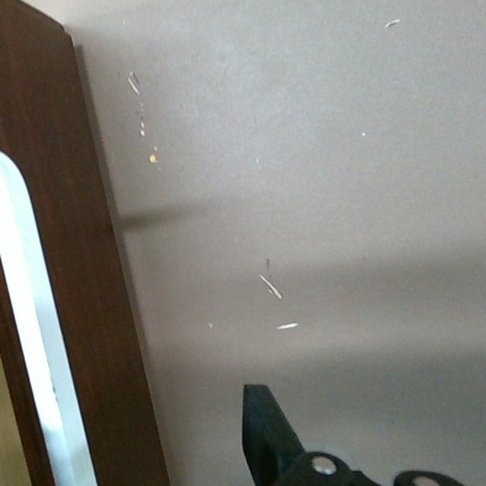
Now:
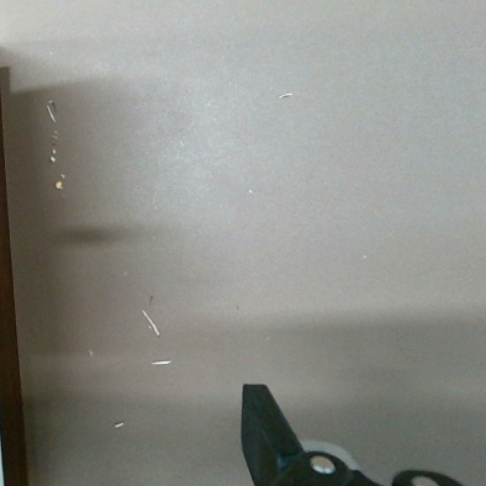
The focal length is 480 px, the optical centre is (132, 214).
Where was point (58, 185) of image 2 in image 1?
[152, 159]
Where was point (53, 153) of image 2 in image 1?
[142, 127]
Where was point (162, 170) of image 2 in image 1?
[261, 126]
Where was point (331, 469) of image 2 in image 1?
on the gripper
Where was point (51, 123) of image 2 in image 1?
[135, 96]
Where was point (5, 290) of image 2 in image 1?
[115, 273]
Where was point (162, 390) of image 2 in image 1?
[291, 353]
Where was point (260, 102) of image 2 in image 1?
[363, 36]
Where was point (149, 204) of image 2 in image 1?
[253, 163]
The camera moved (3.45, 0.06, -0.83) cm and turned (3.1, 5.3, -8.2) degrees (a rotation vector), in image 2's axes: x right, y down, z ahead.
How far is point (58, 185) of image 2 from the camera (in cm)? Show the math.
Match in image 1: (152, 159)
Lens distortion: small
Without the rotation = (152, 159) rotated by (-3.1, -5.3, 8.2) degrees = (113, 185)
Shift in x = 113 − 58 = 55 px
Pixels from centre = 113 − 132 = -19 px
Depth = (focal length × move right − pixels from centre × move ahead) / shift = (480 × 3.45 − (-19) × (-0.83)) / 55 = (1656 − 15.77) / 55 = 1640.23 / 55 = 29.8 cm
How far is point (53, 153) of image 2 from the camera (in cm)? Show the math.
Match in image 1: (142, 127)
Lens distortion: small
Without the rotation = (142, 127) rotated by (-3.1, -5.3, 8.2) degrees = (108, 153)
Shift in x = 108 − 53 = 55 px
Pixels from centre = 108 − 132 = -24 px
Depth = (focal length × move right − pixels from centre × move ahead) / shift = (480 × 3.45 − (-24) × (-0.83)) / 55 = (1656 − 19.92) / 55 = 1636.08 / 55 = 29.7 cm
